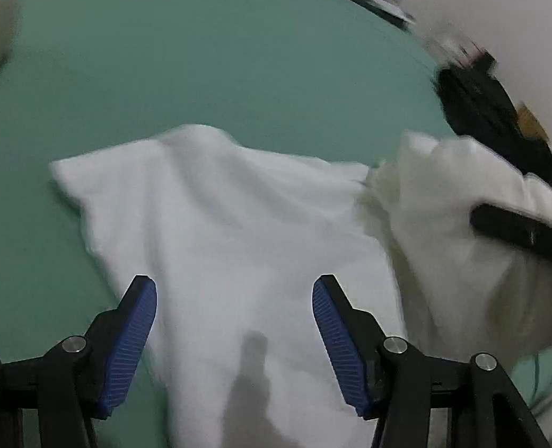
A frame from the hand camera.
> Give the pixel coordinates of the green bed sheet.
[185, 50]
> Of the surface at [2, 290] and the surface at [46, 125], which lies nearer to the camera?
surface at [2, 290]
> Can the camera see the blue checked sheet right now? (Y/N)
N
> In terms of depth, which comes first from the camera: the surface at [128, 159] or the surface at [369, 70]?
surface at [128, 159]
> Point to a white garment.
[233, 231]
